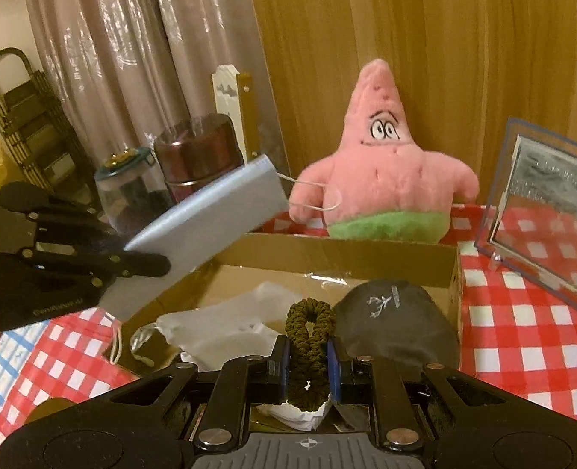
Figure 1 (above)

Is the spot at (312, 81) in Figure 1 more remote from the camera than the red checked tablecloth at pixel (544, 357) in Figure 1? Yes
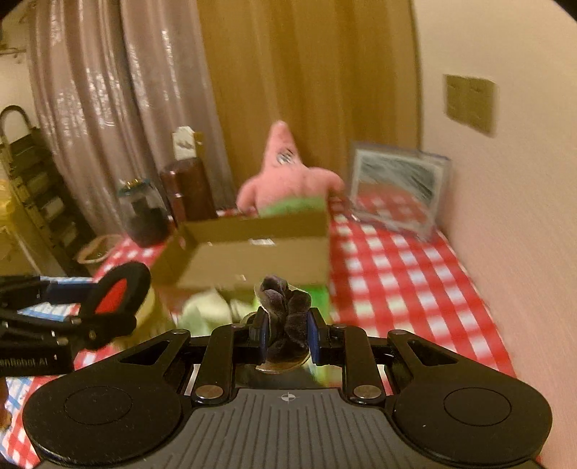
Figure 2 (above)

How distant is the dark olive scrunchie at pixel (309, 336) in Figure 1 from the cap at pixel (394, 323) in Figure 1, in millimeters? Approx. 139 millimeters
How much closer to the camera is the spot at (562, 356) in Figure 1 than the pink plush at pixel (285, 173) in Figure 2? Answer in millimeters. 332 millimeters
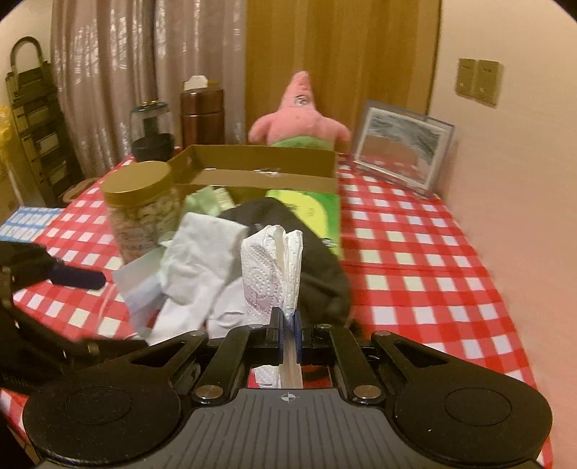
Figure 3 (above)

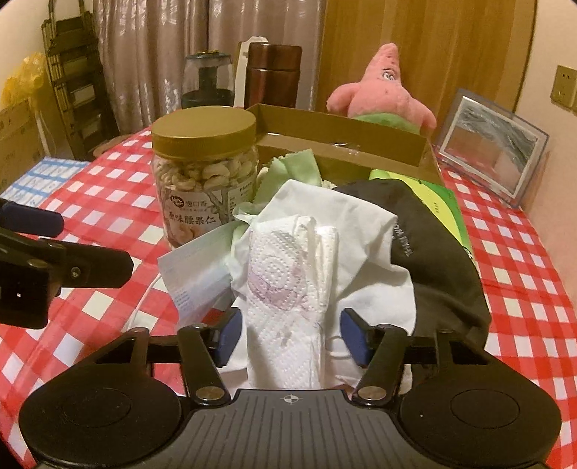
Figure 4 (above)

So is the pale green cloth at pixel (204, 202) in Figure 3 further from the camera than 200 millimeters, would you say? Yes
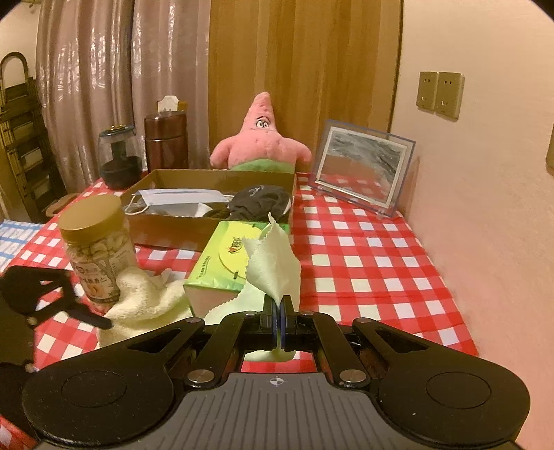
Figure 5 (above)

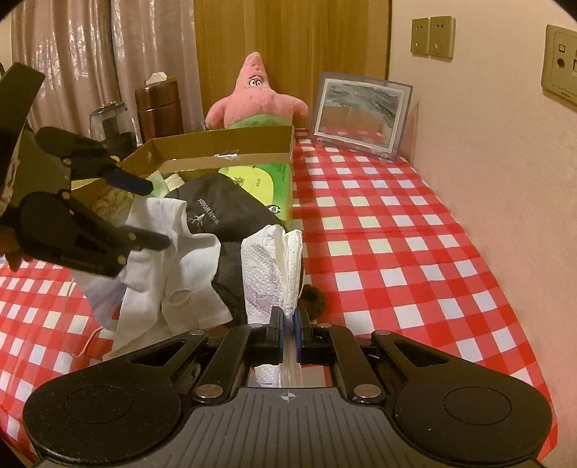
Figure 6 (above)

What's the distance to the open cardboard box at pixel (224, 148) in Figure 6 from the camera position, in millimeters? Approx. 552 millimeters
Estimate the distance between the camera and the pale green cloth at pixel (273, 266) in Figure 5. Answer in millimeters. Approx. 141 millimeters
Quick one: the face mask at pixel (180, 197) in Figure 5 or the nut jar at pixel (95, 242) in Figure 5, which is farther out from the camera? The face mask
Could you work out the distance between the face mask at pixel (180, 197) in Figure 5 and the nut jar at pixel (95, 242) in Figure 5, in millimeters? Approx. 212 millimeters
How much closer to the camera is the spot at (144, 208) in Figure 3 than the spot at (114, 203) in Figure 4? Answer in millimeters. 61 millimeters
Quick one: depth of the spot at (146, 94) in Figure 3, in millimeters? Approx. 1302 millimeters
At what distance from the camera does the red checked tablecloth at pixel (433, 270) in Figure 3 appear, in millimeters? Approx. 355 millimeters
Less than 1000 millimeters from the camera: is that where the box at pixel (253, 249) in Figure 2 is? Yes
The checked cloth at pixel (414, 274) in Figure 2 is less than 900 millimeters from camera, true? Yes
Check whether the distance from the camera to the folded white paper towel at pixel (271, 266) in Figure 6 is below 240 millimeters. Yes
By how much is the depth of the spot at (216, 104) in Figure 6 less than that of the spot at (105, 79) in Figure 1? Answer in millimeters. 857 millimeters
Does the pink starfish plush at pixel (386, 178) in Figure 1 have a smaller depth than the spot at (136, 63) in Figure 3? Yes
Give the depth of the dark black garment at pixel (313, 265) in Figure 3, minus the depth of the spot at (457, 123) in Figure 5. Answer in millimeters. -82 millimeters
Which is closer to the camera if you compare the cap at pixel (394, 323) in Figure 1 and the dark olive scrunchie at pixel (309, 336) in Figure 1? The dark olive scrunchie
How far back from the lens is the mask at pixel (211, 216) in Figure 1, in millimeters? Approx. 229 millimeters
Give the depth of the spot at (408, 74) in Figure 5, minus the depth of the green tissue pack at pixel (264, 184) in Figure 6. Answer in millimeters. 190 millimeters
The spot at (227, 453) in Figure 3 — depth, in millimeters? Approx. 38 millimeters
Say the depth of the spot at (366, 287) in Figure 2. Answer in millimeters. Approx. 438 millimeters
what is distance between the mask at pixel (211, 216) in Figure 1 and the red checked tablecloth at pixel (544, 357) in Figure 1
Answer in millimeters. Approx. 342 millimeters
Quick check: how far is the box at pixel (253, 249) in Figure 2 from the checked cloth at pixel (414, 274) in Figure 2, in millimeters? Approx. 332 millimeters
